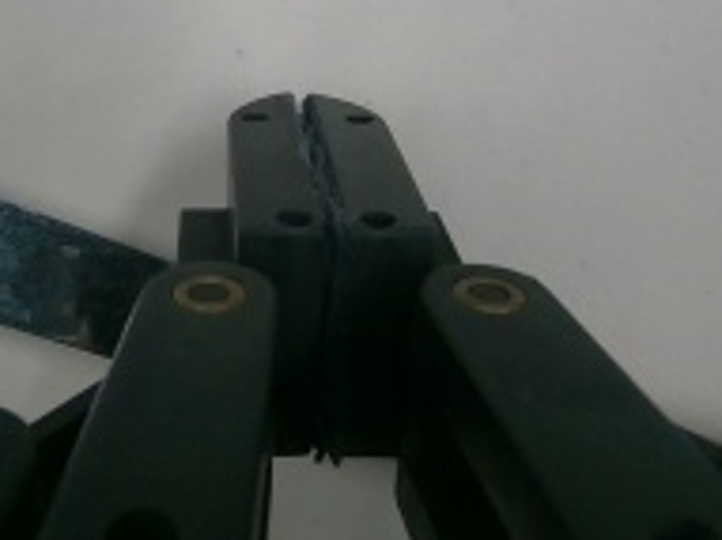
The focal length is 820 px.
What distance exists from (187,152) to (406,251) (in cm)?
4.2

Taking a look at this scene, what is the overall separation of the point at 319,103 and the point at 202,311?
46mm

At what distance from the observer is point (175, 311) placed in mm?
68

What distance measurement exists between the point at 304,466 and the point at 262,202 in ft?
0.14

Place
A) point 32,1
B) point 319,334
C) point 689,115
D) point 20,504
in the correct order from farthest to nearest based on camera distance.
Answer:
point 689,115 → point 32,1 → point 319,334 → point 20,504

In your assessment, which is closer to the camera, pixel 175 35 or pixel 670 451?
pixel 670 451

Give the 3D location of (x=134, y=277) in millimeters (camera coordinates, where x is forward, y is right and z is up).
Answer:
(104, -30, -1)

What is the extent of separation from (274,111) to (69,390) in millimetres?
45

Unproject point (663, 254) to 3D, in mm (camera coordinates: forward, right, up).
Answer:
(122, 41, 3)

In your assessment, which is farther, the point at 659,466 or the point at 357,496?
the point at 357,496

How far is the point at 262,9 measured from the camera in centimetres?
10.8

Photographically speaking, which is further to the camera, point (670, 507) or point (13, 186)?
point (13, 186)

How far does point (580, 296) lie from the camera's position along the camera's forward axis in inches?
4.71

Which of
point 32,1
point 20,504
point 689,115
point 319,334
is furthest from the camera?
point 689,115

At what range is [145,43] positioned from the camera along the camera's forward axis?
0.10 m

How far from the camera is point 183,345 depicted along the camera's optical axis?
64mm

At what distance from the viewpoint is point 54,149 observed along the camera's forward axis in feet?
0.34

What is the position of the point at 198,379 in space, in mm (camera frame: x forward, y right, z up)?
(60, -12, -8)

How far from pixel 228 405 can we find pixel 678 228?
85 mm

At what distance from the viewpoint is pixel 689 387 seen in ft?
0.41

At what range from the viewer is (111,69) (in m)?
0.10

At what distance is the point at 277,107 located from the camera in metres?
0.10
